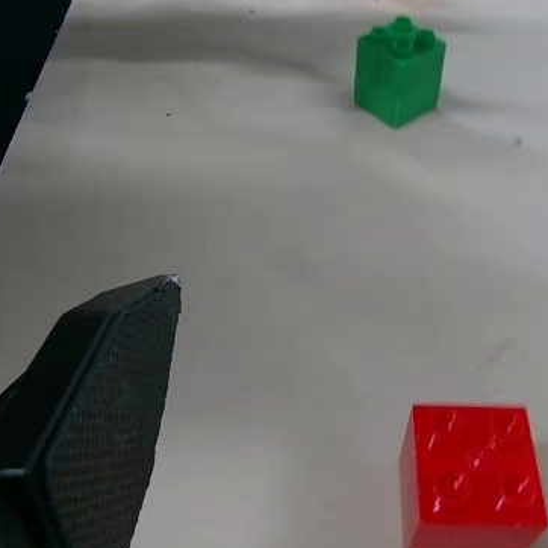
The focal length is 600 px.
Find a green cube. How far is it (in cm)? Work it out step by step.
Location: (401, 55)
Endpoints: (395, 127), (403, 17)
Apparent size = √((403 - 395)² + (127 - 17)²) = 110 px
True size ≈ 5.1 cm
Depth = focal length × true size / apparent size = 600 × 5.1 / 110 = 27.8 cm
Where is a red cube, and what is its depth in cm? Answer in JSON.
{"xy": [473, 500], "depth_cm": 15.1}
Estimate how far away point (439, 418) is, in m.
0.162
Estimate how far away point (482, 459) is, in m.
0.156
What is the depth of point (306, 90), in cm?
31.7
